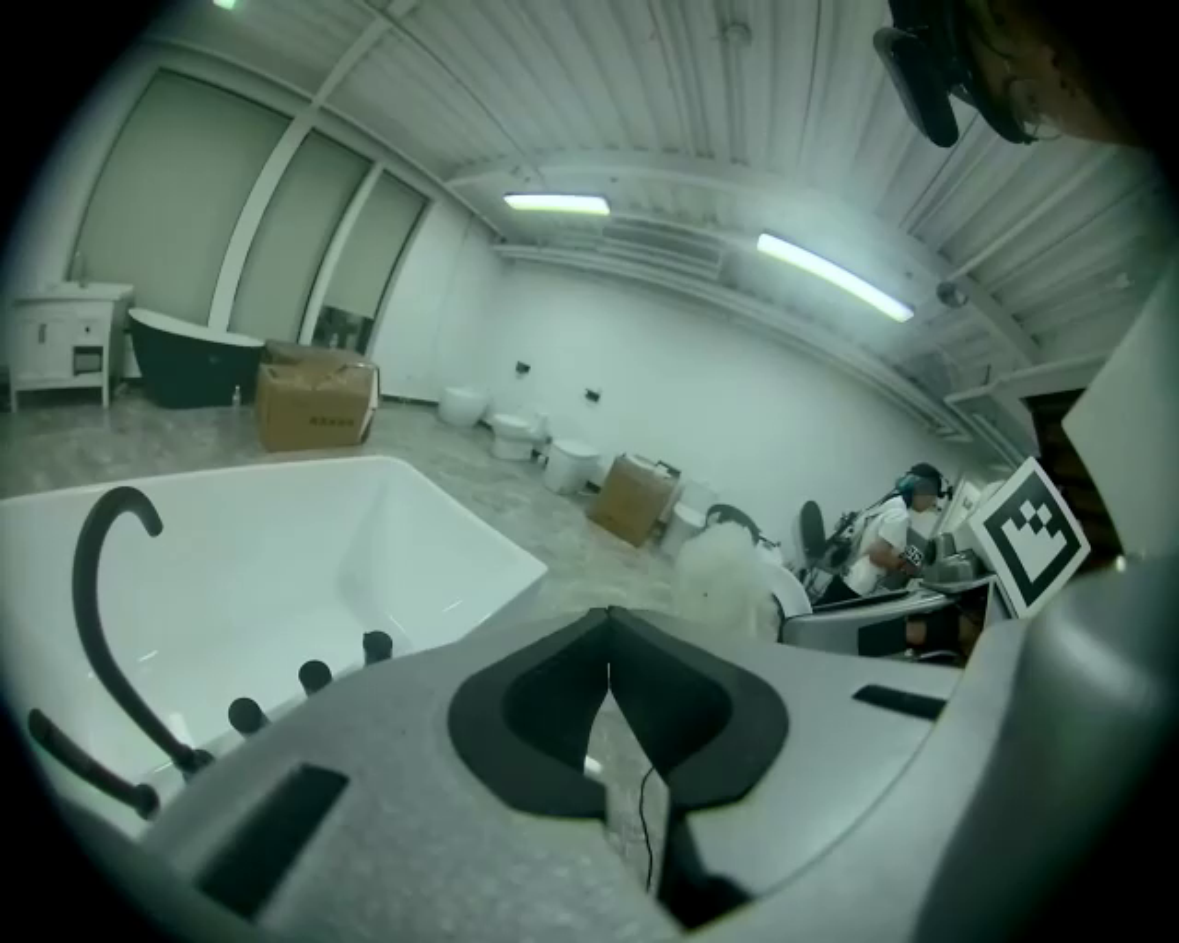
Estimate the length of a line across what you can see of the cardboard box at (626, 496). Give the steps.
Actual span ≈ 55.6 cm
Opposite edges: (604, 485), (660, 513)
Span in the image = sqrt((660 - 604)^2 + (513 - 485)^2) = 63 px
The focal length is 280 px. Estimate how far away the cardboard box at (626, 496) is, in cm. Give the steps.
Distance = focal length * actual span / span in the image = 280 * 55.6 / 63 = 247.1 cm
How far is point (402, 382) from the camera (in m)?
3.179
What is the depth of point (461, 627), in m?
0.458
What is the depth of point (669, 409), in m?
3.102
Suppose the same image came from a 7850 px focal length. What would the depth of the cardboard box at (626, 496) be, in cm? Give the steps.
Distance = focal length * actual span / span in the image = 7850 * 55.6 / 63 = 6927.9 cm
